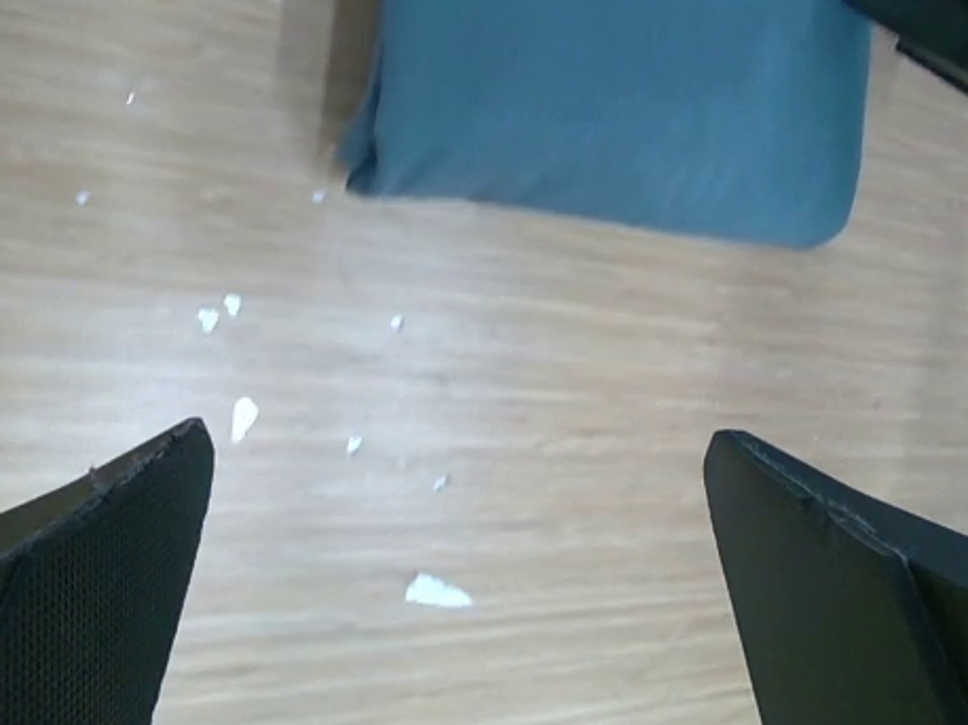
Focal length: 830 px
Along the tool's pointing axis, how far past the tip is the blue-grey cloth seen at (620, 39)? approx. 20.9 centimetres
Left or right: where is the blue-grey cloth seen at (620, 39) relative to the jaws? right
